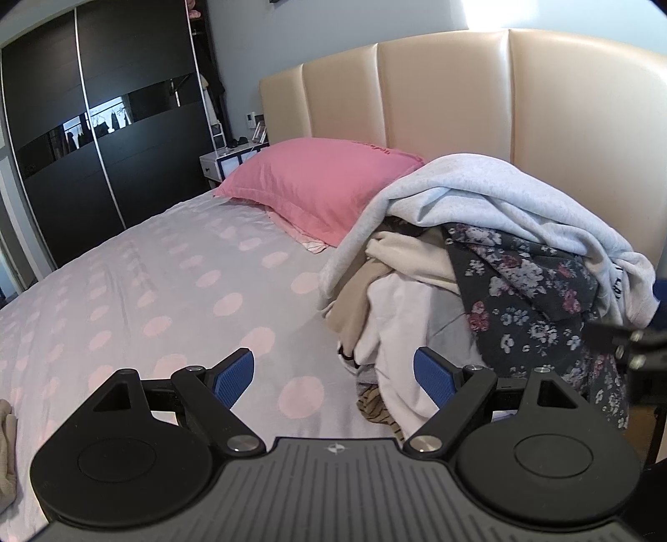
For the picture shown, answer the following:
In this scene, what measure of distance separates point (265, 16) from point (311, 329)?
5.265 ft

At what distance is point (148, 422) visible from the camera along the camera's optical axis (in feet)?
0.20

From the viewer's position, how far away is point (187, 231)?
38.78 inches

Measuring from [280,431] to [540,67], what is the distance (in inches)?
32.69

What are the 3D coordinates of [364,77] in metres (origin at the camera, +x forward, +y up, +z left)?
(0.866, 0.655, -0.086)

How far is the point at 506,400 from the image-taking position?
83 mm

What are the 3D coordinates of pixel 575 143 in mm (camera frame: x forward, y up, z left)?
(478, 291, -509)

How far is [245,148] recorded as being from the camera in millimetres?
1593

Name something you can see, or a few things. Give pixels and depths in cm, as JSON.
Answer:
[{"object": "cream padded headboard", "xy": [438, 92], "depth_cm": 70.3}, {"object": "white nightstand", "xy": [225, 161], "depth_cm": 150.2}, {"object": "pink pillow", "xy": [321, 188], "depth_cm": 79.5}, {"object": "dark sliding wardrobe", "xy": [104, 125], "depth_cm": 144.7}, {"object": "light grey sweatshirt", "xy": [500, 200], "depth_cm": 28.9}, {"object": "dark floral garment", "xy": [538, 309], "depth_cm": 25.9}]

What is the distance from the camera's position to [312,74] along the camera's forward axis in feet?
3.42

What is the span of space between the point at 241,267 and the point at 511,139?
720 mm

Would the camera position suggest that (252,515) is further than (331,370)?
No

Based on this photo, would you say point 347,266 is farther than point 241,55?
No

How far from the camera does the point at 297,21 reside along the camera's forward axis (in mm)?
1036

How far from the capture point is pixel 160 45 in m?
1.41

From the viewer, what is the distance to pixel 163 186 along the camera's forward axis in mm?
1855

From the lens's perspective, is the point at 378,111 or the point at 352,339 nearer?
the point at 352,339

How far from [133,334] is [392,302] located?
54.5 centimetres
